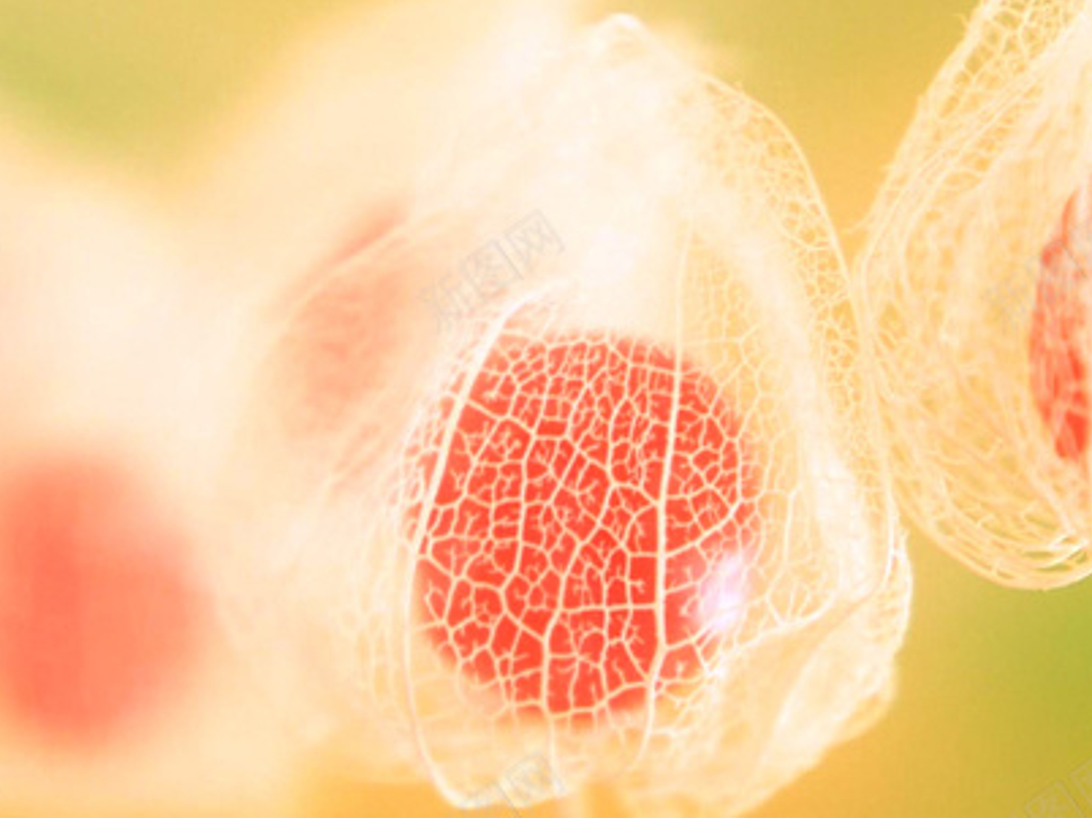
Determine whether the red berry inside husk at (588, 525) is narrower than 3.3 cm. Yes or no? yes
